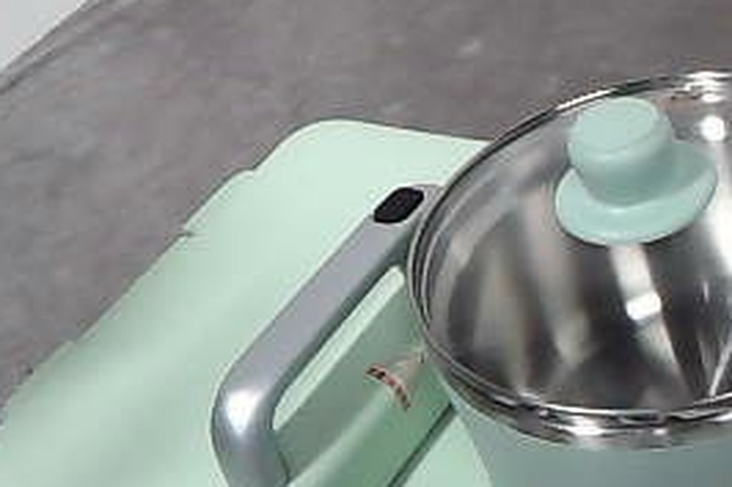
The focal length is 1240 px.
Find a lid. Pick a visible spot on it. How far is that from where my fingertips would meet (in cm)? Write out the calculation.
Where the fingertips would meet: at (351, 480), depth: about 12.3 cm
Lid: at (645, 271), depth: about 40.3 cm
Ahead = object depth - fingertip depth = 40.3 - 12.3 = 28.0 cm
Right of the fingertips: about 9.8 cm
Down from the fingertips: about -0.1 cm
Straight-line distance = sqrt(ahead^2 + right^2 + down^2) = sqrt(28.0^2 + 9.8^2 + (-0.1)^2) = 29.7 cm
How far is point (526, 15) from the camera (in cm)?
81.1
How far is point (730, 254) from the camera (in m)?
0.399
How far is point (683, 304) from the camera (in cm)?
39.9
